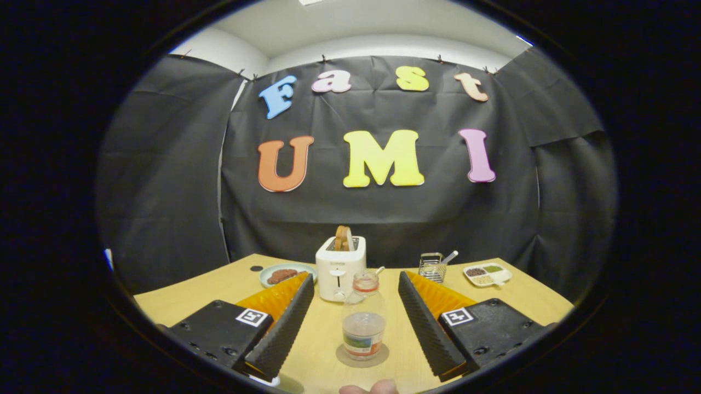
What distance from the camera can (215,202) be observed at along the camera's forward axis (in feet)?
2.820

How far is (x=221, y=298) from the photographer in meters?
0.344

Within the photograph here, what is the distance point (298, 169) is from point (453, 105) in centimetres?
89.5

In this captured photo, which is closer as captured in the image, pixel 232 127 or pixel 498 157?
pixel 498 157

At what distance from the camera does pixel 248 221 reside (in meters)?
0.860

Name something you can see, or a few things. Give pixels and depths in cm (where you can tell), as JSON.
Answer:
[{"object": "wire basket", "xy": [432, 266]}, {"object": "green plate", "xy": [266, 277], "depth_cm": 50.6}, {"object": "clear bottle", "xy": [363, 319]}, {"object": "white divided dish", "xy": [487, 275], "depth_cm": 41.7}, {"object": "bread slice", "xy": [343, 237], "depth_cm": 48.5}, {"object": "white toaster", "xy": [340, 268], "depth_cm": 40.4}]

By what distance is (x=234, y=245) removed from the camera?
0.904 m

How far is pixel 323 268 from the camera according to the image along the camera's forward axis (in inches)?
16.29

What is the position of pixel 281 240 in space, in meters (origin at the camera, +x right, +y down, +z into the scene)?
(-0.359, 0.204, 0.804)

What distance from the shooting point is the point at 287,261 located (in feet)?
2.227

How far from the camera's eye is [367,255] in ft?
2.353

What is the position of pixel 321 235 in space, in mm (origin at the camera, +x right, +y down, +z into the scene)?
(-148, 158, 760)

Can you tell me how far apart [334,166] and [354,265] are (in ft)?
1.740

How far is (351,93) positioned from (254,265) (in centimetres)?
107.2

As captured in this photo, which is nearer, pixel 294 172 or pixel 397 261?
pixel 397 261

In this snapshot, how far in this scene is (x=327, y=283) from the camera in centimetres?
41.5

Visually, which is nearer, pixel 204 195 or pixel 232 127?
pixel 204 195

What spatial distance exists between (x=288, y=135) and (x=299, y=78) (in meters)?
0.575
